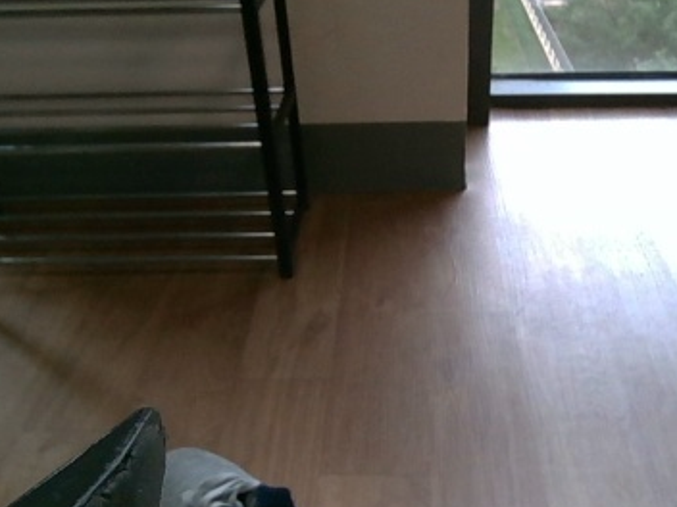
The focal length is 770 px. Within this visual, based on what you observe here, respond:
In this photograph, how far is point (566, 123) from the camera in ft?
4.980

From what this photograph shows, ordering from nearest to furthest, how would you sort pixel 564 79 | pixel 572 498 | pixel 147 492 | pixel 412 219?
pixel 147 492
pixel 572 498
pixel 412 219
pixel 564 79

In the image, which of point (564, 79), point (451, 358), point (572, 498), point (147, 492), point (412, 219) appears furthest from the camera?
point (564, 79)

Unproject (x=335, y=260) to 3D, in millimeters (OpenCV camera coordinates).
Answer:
(-2, 10, 1108)

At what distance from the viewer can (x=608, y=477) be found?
0.725 meters

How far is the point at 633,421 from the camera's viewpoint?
785mm

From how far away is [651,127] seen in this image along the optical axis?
1474mm

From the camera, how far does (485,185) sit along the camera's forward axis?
1293mm

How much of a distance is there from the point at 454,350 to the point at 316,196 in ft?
1.549

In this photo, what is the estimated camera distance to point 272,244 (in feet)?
3.811

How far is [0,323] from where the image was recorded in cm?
102.5

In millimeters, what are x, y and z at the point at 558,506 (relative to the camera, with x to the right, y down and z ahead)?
(208, 240, 703)

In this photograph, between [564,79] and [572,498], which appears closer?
[572,498]

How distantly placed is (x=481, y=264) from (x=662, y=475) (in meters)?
0.426

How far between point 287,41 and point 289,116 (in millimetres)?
119

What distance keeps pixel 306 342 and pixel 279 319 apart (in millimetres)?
65

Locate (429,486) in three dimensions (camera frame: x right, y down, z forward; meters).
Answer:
(0.089, 0.227, 0.736)

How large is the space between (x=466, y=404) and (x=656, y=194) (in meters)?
0.614

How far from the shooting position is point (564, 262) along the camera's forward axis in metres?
1.065

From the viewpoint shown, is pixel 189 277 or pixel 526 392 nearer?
pixel 526 392

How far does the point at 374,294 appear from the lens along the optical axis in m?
1.025

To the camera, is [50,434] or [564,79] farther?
[564,79]

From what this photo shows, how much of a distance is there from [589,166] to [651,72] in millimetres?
428
